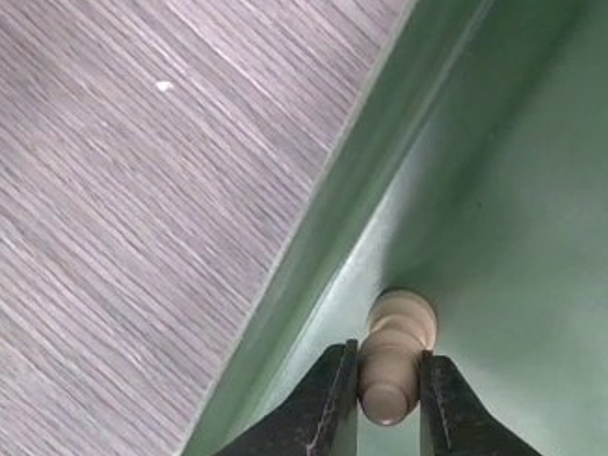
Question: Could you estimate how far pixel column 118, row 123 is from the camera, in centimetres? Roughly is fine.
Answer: Roughly 18 centimetres from the viewpoint.

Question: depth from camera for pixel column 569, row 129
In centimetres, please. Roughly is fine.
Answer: It's 15 centimetres away.

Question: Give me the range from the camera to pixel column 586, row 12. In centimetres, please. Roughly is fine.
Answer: Depth: 14 centimetres.

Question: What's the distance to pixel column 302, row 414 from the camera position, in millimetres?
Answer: Depth: 104 millimetres.

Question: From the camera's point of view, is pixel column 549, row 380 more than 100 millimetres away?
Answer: Yes.

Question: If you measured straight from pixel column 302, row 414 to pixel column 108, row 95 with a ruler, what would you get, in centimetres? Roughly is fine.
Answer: approx 10 centimetres

